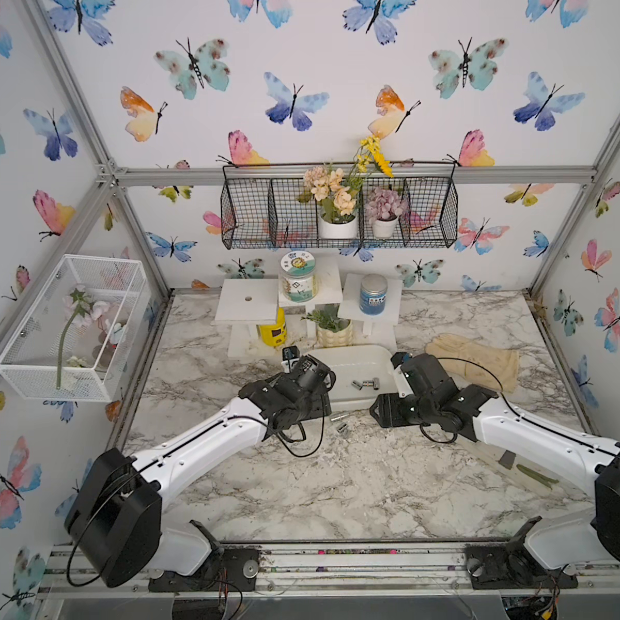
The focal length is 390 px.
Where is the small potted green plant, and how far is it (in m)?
(330, 332), 1.008 m
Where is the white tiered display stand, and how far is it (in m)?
(245, 305), 0.991 m
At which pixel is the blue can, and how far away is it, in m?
(372, 290), 0.906 m
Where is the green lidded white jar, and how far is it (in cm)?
(298, 267), 84.1 cm
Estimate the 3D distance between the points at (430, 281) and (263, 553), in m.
0.886
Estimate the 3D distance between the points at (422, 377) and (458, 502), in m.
0.355
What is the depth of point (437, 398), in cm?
65.7
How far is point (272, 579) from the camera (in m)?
0.747
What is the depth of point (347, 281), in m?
1.044
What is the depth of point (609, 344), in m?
0.943
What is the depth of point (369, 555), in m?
0.782
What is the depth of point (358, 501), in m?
0.841
